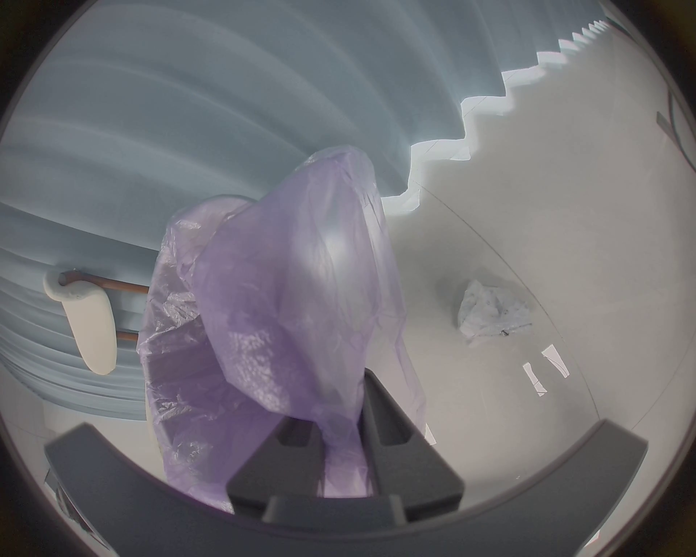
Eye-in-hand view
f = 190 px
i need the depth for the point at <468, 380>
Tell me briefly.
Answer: The point at <468, 380> lies at roughly 279mm from the camera.
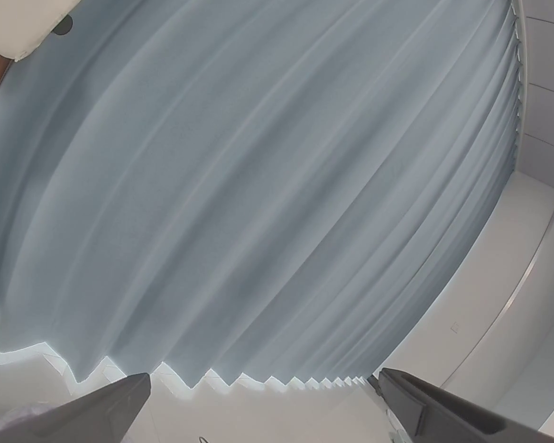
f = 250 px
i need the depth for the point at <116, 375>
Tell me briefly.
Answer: The point at <116, 375> lies at roughly 552mm from the camera.
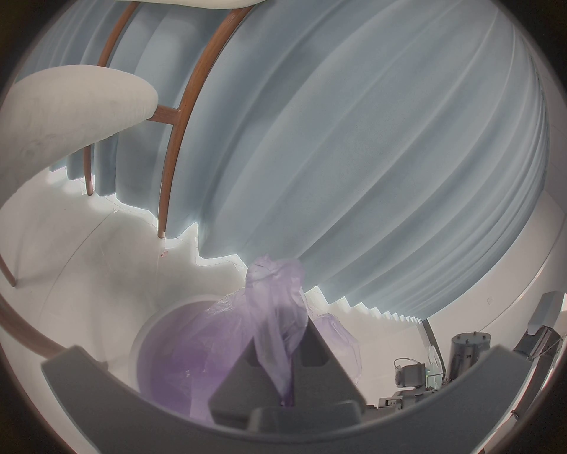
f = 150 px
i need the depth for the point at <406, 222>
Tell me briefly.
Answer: The point at <406, 222> lies at roughly 451mm from the camera.
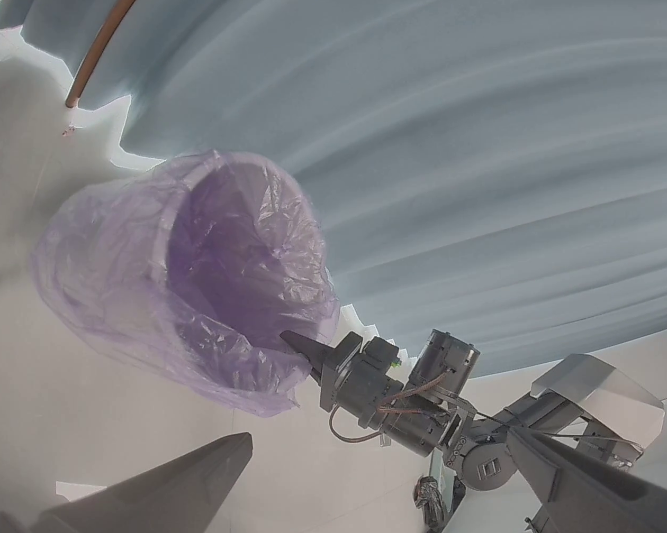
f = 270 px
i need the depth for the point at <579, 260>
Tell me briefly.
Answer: The point at <579, 260> lies at roughly 688mm from the camera.
